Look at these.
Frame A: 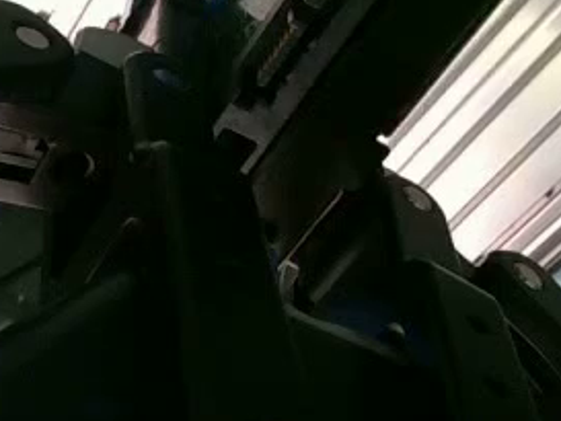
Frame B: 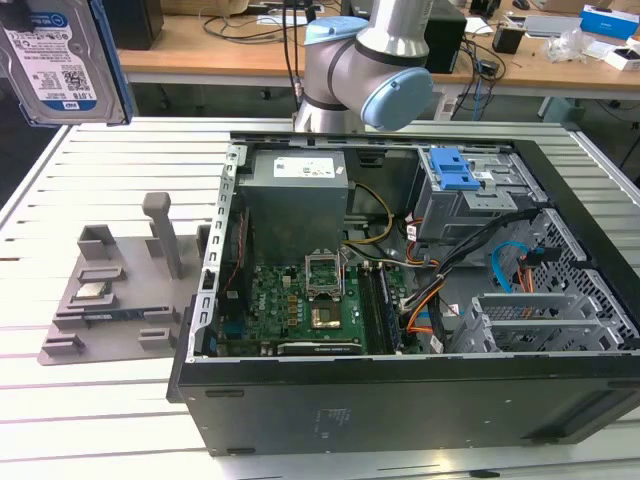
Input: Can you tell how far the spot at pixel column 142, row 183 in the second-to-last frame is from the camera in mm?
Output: 94 mm
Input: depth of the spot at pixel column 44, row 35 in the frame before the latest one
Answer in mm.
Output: 108 mm
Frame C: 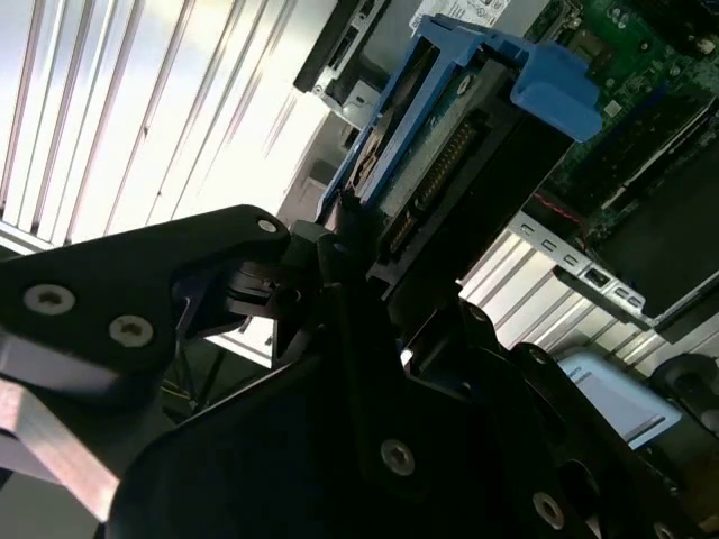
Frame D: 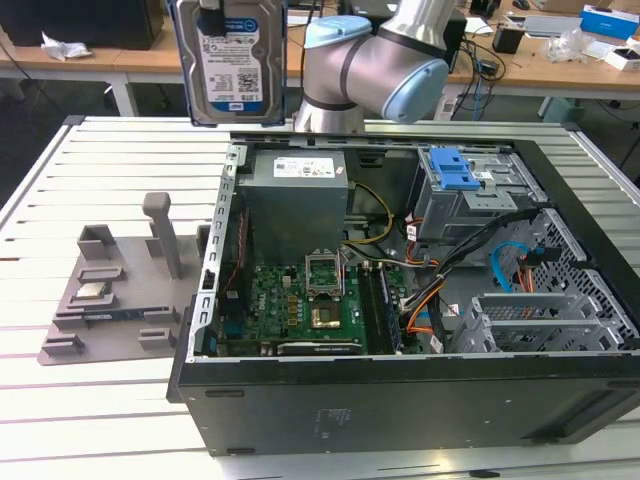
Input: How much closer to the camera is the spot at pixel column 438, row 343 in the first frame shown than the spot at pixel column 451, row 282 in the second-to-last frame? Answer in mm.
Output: 33 mm
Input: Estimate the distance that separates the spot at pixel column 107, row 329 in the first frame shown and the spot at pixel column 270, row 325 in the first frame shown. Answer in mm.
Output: 16 mm
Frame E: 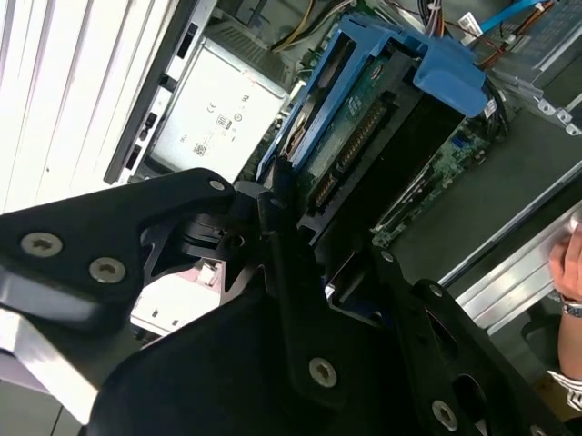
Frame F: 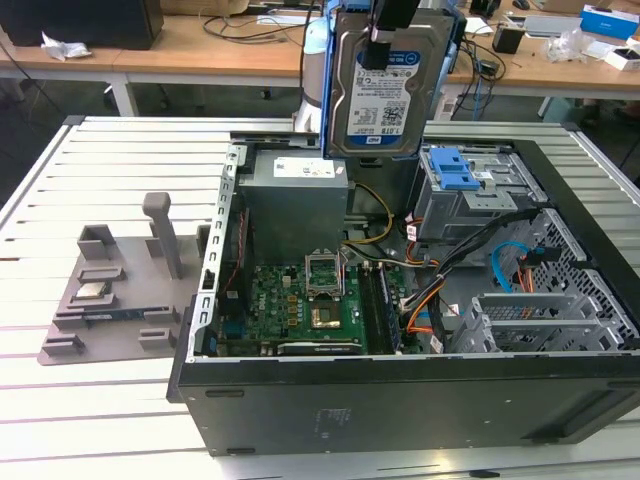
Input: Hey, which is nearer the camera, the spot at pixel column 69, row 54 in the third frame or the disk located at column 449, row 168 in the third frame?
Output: The disk located at column 449, row 168 in the third frame
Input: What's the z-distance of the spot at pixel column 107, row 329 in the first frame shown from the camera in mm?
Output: 79 mm
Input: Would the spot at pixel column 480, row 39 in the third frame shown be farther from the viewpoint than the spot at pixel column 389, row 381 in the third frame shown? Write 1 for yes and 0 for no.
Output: 1
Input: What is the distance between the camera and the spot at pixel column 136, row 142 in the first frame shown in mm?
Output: 99 mm
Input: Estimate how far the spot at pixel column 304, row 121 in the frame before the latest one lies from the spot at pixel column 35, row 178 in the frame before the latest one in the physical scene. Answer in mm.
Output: 520 mm
